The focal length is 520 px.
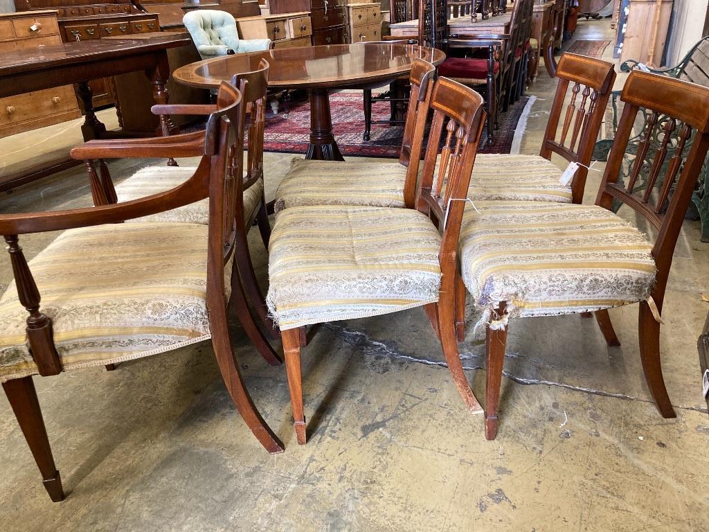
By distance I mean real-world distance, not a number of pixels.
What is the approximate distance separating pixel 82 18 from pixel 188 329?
16.9 ft

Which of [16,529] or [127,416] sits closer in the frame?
[16,529]

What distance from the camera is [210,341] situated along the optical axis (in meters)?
1.83

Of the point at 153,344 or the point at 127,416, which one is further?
the point at 127,416

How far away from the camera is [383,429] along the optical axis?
56.3 inches

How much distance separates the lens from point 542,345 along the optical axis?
69.0 inches

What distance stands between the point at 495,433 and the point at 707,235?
1.62 metres

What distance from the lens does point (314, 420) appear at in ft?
4.85

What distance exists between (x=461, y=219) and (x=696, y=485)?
830 millimetres

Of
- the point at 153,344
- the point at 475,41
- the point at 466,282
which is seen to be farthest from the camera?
the point at 475,41

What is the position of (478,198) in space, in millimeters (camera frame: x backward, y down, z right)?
(-1634, -211, 387)

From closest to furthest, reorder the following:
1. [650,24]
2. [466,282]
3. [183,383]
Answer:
[466,282]
[183,383]
[650,24]

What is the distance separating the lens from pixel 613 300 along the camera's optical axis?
4.05 ft

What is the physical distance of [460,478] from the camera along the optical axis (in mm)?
1273

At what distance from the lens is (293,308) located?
4.01 feet

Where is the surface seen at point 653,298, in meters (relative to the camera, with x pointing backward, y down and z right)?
(-1.31, 0.08, 0.75)

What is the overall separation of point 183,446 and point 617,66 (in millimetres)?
6304

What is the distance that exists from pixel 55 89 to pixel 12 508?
14.7 ft

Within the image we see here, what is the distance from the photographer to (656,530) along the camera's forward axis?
113 cm

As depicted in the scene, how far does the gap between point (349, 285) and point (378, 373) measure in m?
0.52

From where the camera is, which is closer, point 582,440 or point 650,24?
point 582,440

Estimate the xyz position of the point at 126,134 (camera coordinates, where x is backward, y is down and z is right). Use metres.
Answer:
(-4.16, -1.05, -1.82)

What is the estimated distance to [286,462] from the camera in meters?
1.34
